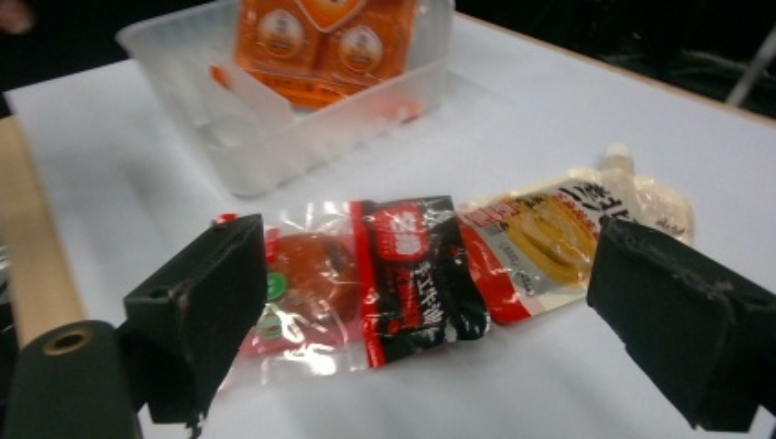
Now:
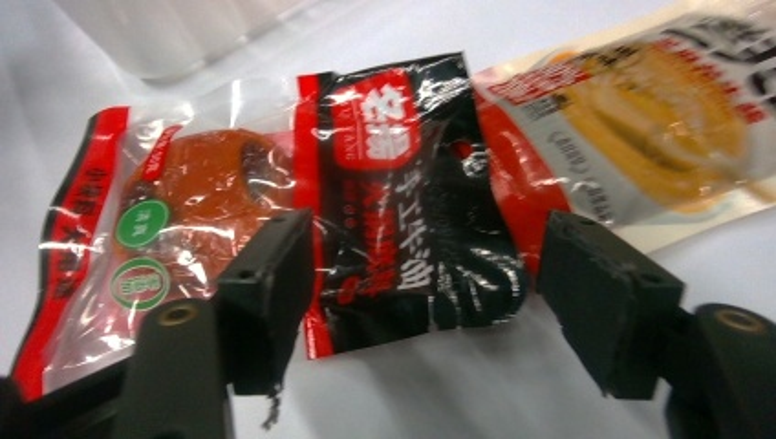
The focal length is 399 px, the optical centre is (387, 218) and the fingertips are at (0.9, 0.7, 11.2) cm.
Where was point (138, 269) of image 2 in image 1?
[268, 314]
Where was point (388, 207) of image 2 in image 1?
[412, 282]
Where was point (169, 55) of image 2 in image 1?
[259, 182]
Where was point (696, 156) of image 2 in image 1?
[574, 259]
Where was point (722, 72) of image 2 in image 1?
[587, 214]
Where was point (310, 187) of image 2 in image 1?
[365, 269]
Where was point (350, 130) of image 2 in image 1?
[385, 237]
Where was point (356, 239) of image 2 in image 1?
[395, 299]
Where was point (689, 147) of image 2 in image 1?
[570, 254]
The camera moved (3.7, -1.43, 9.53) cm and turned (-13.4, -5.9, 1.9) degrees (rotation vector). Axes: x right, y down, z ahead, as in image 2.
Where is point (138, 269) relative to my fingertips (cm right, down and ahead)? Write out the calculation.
Match in image 1: (268, 314)
Lens distortion: small
Corrected for the turn = (268, 314) rotated by (13.4, 5.9, -1.9) degrees = (316, 221)
Disparity in x = 316 - 138 = 178 px
Pixels from centre = 316 - 387 = -71 px
Depth = (focal length · move right - pixels from centre · move ahead) / disparity = (399 · 3.7 - (-71) · 9.53) / 178 = (1476.3 - (-676.63)) / 178 = 2152.93 / 178 = 12.1 cm
Right of the camera = (x - centre x) · depth / focal length = (138 - 387) · 12.1 / 399 = -7.6 cm
Down from the camera = (y - centre y) · depth / focal length = (269 - 218) · 12.1 / 399 = 1.5 cm
From the fingertips = (right, down, depth) - fingertips = (-7.6, 1.5, 12.1) - (0.9, 0.7, 11.2) = (-8.5, 0.8, 0.9) cm
Would closing now pinch that exact spot? no
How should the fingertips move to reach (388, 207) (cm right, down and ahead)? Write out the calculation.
Match in image 1: (412, 282)
Lens distortion: small
Corrected for the turn = (412, 282) rotated by (13.4, 5.9, -1.9) degrees = (454, 187)
Disparity in x = 454 - 388 = 66 px
Pixels from centre = 454 - 387 = 67 px
Depth = (focal length · move right - pixels from centre · move ahead) / disparity = (399 · 3.7 - 67 · 9.53) / 66 = (1476.3 - 638.51) / 66 = 837.79 / 66 = 12.7 cm
Right of the camera = (x - centre x) · depth / focal length = (388 - 387) · 12.7 / 399 = 0.0 cm
Down from the camera = (y - centre y) · depth / focal length = (207 - 218) · 12.7 / 399 = -0.4 cm
From the fingertips = (right, down, depth) - fingertips = (0.0, -0.4, 12.7) - (0.9, 0.7, 11.2) = (-0.9, -1.1, 1.5) cm
Would closing now pinch that exact spot? no
